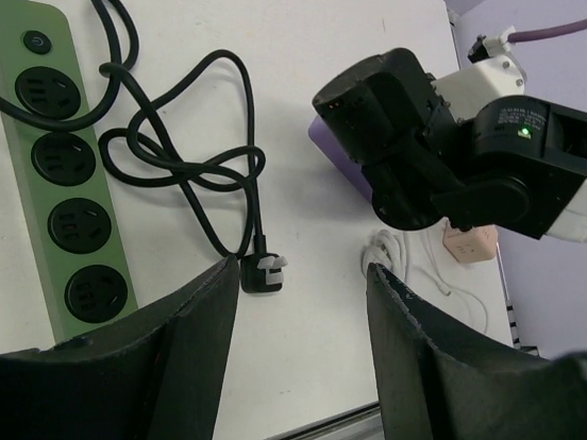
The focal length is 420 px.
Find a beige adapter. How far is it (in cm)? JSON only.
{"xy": [474, 244], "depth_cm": 59.5}
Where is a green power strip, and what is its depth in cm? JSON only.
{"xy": [82, 266], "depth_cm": 26.0}
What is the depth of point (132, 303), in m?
0.278
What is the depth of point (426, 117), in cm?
26.6
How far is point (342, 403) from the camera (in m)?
0.418
